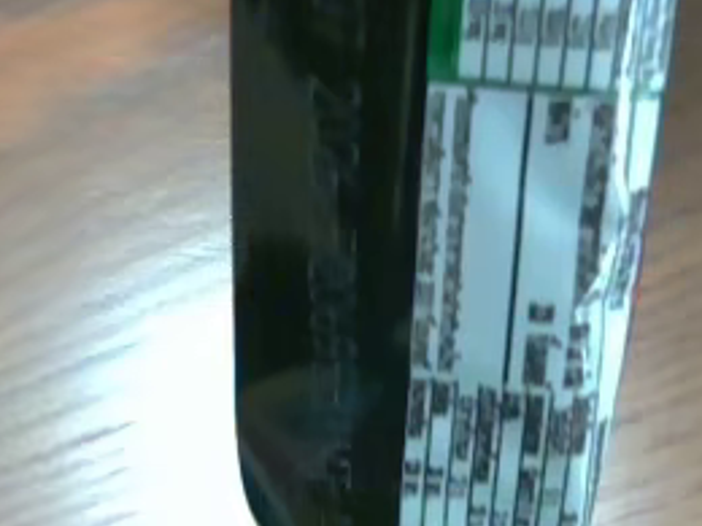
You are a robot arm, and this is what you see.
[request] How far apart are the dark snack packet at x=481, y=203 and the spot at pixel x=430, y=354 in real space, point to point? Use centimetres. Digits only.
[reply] 1.2
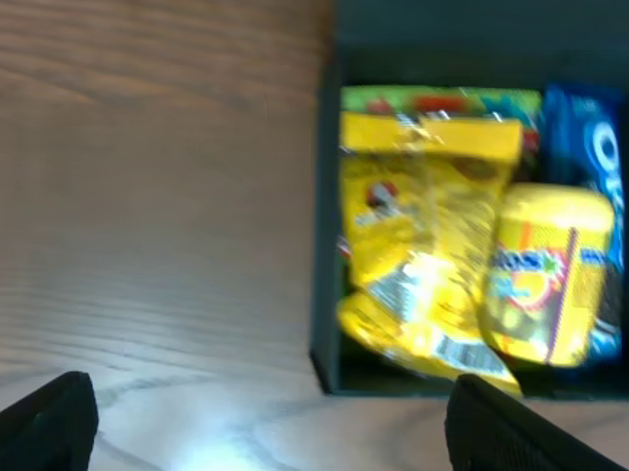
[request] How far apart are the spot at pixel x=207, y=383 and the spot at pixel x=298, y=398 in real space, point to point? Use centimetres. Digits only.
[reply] 6.2
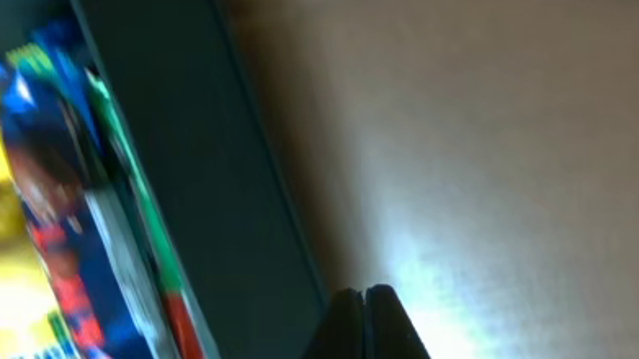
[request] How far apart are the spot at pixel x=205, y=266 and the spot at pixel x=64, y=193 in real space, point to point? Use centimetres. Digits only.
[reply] 6.2
